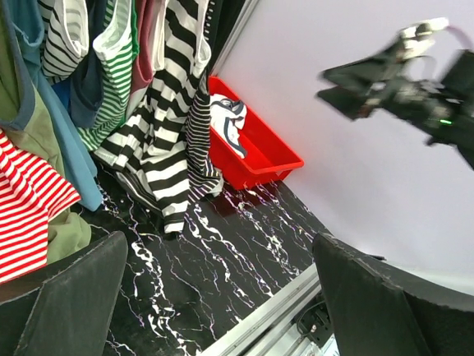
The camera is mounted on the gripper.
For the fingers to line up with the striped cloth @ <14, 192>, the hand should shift 24.2 cm left.
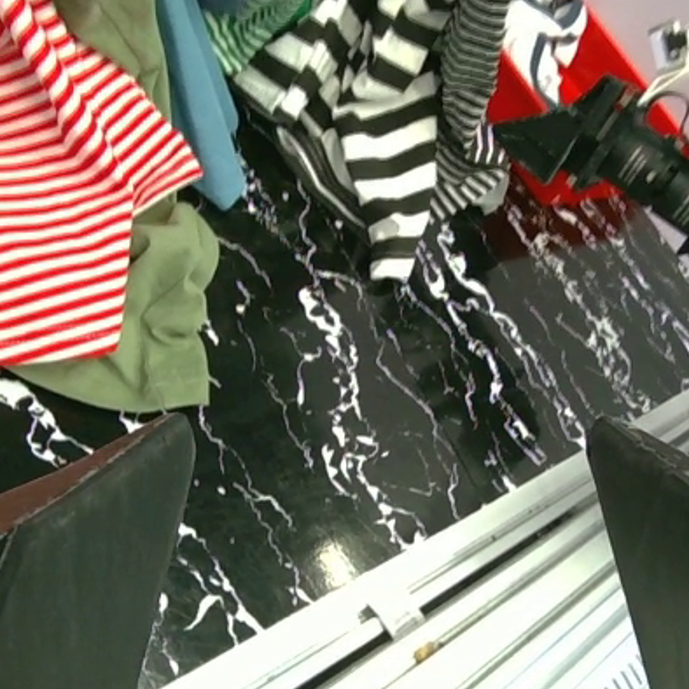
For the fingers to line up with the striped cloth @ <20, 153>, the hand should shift 19.6 cm left.
